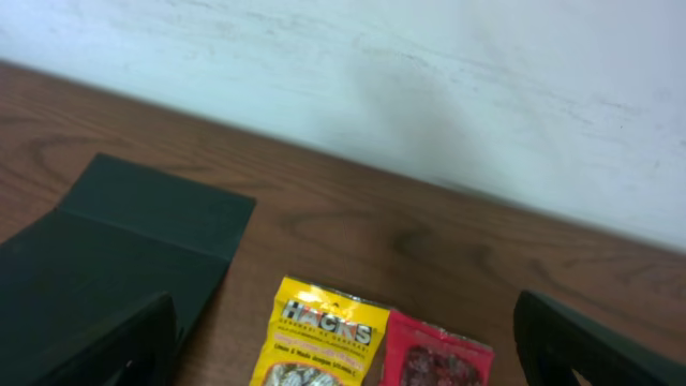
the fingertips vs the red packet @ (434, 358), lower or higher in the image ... higher
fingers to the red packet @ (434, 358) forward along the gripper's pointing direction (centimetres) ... 16.0
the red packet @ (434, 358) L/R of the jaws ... right
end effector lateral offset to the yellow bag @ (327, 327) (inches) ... left: 0.5
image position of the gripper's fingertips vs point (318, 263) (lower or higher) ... lower
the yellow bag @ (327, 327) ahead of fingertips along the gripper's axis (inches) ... 7.0
